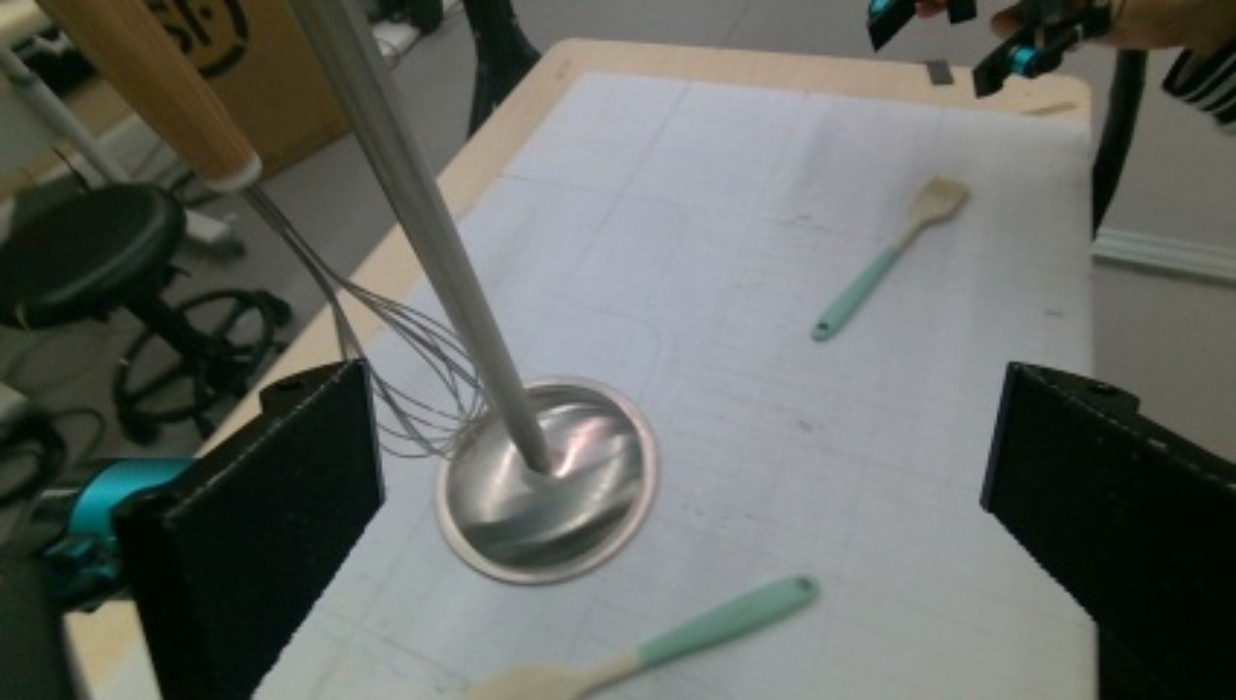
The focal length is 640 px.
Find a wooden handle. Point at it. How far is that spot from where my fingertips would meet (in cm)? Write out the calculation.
Where the fingertips would meet: pixel (672, 391), depth ≈ 11.4 cm
Wooden handle: pixel (118, 51), depth ≈ 15.1 cm
Forward = object depth − fingertip depth = 15.1 − 11.4 = 3.7 cm
Right of the fingertips ≈ -13.0 cm
Down from the fingertips ≈ -7.9 cm
Distance = √(forward² + right² + down²) = √(3.7² + (-13.0)² + (-7.9)²) = 15.7 cm
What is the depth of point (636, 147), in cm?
61.7
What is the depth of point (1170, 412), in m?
1.019
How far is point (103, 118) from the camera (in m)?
2.086
